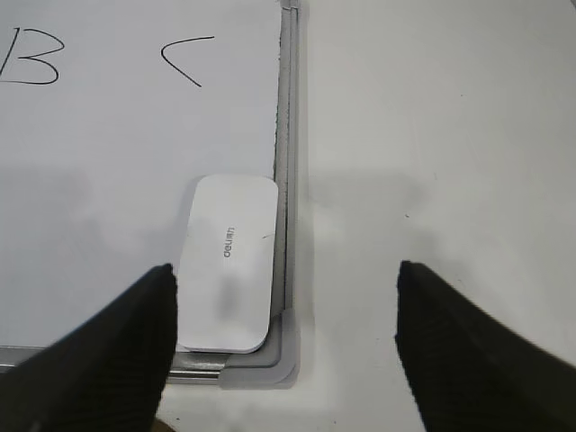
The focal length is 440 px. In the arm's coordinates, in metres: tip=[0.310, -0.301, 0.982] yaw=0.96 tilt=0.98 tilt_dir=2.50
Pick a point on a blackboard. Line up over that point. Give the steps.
Blackboard: at (135, 134)
Going straight down, the gripper lands at: (264, 397)
Offset right in the picture ≈ -0.119 m
Offset up in the picture ≈ 0.219 m
Picture right, in the arm's axes = (cos(yaw), sin(yaw)) = (cos(0.96), sin(0.96)) = (0.574, 0.819)
Picture up, in the arm's axes = (-sin(yaw), cos(yaw)) = (-0.819, 0.574)
Move = offset right × picture right + offset up × picture up = -0.119 × (0.574, 0.819) + 0.219 × (-0.819, 0.574) = (-0.248, 0.028) m
Target = tip + move = (0.310, -0.301) + (-0.248, 0.028) = (0.062, -0.273) m
Length of the move = √((-0.248)² + 0.028²) = 0.250 m
Lined up before moving (within 0.02 m)? 0.250 ≥ 0.02, so no
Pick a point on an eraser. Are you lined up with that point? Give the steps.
Eraser: at (228, 264)
Going straight down, the gripper lands at: (264, 397)
Offset right in the picture ≈ -0.026 m
Offset up in the picture ≈ 0.076 m
Picture right, in the arm's axes = (cos(yaw), sin(yaw)) = (cos(0.96), sin(0.96)) = (0.574, 0.819)
Picture up, in the arm's axes = (-sin(yaw), cos(yaw)) = (-0.819, 0.574)
Move = offset right × picture right + offset up × picture up = -0.026 × (0.574, 0.819) + 0.076 × (-0.819, 0.574) = (-0.077, 0.022) m
Target = tip + move = (0.310, -0.301) + (-0.077, 0.022) = (0.233, -0.279) m
Length of the move = √((-0.077)² + 0.022²) = 0.080 m
Lined up (within 0.02 m)? 0.080 ≥ 0.02, so no
